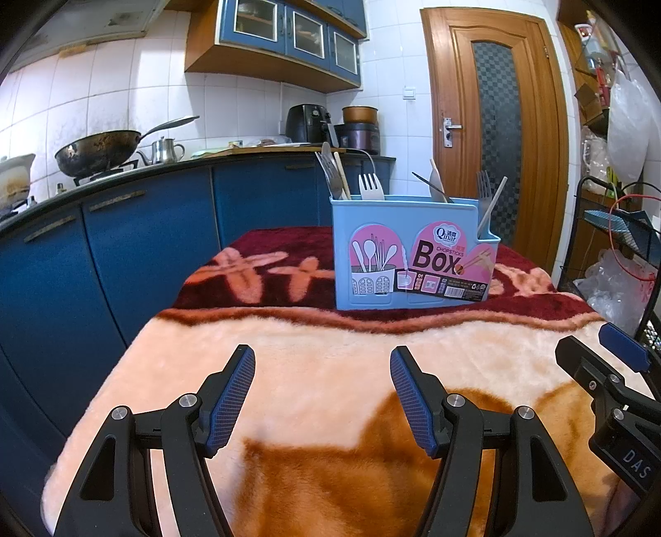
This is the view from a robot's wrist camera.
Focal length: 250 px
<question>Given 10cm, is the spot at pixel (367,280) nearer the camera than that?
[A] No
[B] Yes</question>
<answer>[A]</answer>
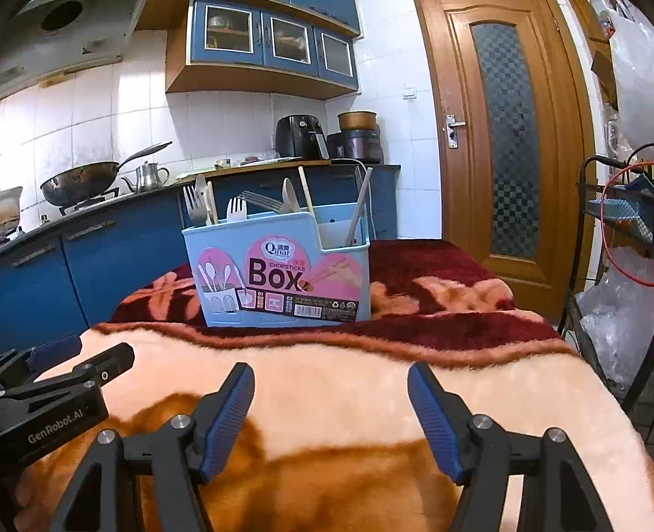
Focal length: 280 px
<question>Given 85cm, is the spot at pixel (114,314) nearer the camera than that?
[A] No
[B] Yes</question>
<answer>[B]</answer>
